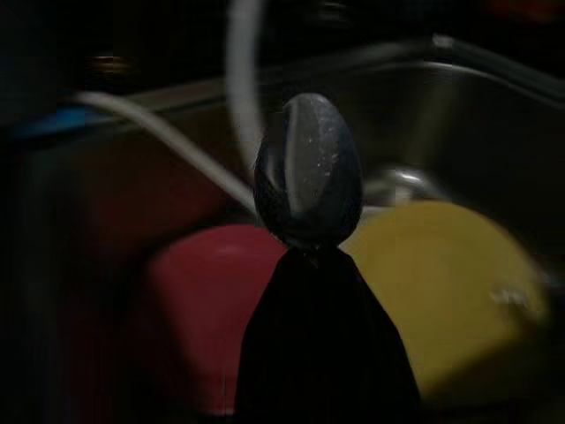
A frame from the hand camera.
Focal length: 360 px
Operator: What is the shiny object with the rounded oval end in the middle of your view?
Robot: It is a spoon.
Operator: Which is farther away in this picture, the spot at pixel (x=462, y=102) or the spot at pixel (x=318, y=243)?
Robot: the spot at pixel (x=462, y=102)
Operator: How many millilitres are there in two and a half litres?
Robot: There are 2,500 millilitres in two and a half litres.
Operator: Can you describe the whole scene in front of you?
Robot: I see a dim, slightly blurry view of a metal sink, with a shiny spoon upright in the middle above a dark shape. Behind it are a round red item on the left and a round yellow item on the right. Pale, curved, tube-like shapes run across the upper left.
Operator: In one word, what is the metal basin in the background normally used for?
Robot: Washing
Operator: Could you estimate how far the spoon at (x=307, y=169) is from the camera? A rough figure will do.
Robot: approx. 10 centimeters
Operator: How far into the scene is the spot at pixel (x=315, y=242), counting from the camera? A rough figure will do.
Robot: approx. 10 centimeters
